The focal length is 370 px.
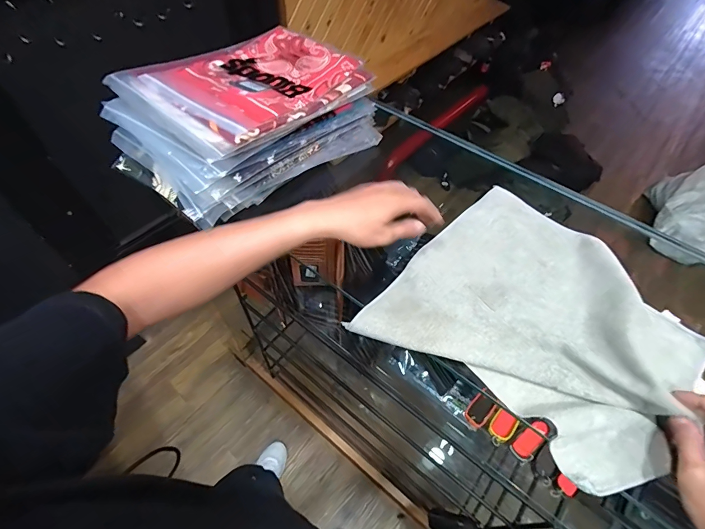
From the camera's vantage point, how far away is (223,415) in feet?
4.894

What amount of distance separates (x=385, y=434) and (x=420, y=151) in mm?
1644

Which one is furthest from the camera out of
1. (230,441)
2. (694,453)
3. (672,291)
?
(672,291)

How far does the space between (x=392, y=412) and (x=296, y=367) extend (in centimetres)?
40.7

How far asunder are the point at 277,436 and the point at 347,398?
0.317 m

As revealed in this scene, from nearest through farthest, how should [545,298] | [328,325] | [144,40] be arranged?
[545,298], [328,325], [144,40]

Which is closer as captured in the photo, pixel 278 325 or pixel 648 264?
pixel 278 325

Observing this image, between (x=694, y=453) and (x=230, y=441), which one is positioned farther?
(x=230, y=441)

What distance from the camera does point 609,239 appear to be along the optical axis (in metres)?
2.035

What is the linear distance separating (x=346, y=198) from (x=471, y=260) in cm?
20.3

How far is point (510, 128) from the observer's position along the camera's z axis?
2132 millimetres

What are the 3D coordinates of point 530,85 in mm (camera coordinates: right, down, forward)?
(1095, -1099, 2280)

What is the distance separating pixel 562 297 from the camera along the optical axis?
0.492m

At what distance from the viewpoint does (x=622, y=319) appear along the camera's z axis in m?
0.447

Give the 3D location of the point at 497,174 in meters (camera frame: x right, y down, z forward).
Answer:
(0.852, -0.527, 2.177)

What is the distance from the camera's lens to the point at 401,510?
1.311 m

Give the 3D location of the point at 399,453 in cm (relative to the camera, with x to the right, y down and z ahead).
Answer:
(16.9, 68.2, 133.9)

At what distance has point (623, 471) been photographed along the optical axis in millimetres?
376

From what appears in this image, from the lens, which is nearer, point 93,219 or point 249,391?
point 93,219

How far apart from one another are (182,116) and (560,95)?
2.544 m

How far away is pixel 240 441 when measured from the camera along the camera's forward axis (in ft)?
4.739

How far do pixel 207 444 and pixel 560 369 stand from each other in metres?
1.413

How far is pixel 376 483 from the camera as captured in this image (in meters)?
1.343
